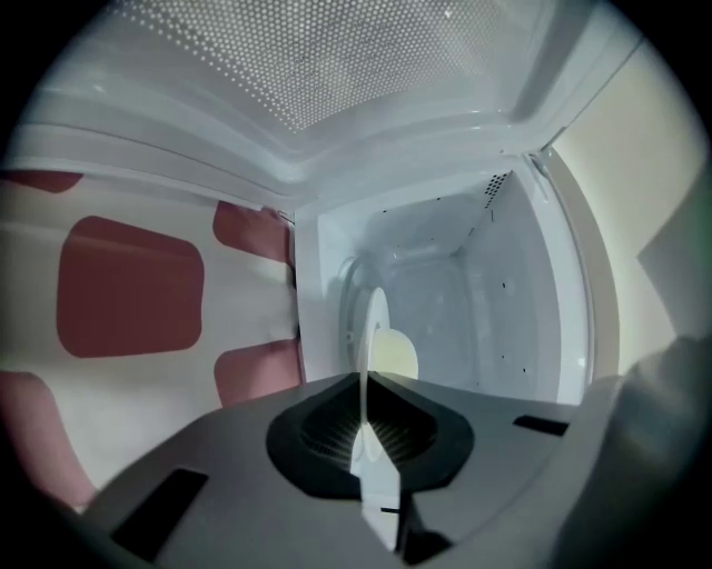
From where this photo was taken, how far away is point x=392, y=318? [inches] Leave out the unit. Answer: 14.7
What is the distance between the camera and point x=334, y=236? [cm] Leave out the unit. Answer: 16.9
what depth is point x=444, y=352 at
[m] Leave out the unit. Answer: 0.324
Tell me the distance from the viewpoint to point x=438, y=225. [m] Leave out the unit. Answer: 0.225
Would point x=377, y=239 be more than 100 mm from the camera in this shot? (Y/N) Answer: Y
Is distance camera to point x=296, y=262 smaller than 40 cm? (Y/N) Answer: Y
